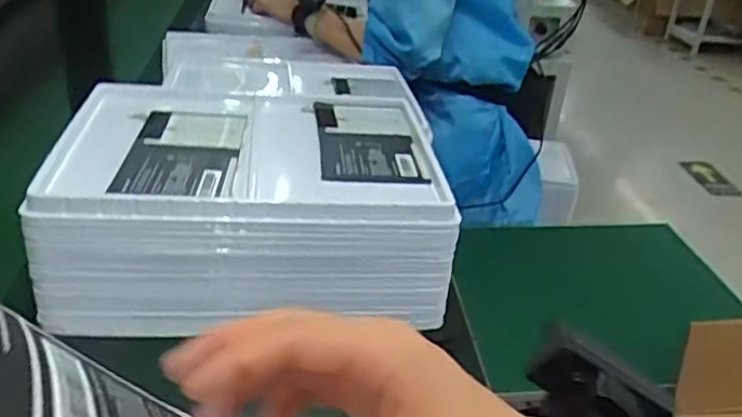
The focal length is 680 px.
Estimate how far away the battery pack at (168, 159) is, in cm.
59.2
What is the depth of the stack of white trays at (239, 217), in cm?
63.4
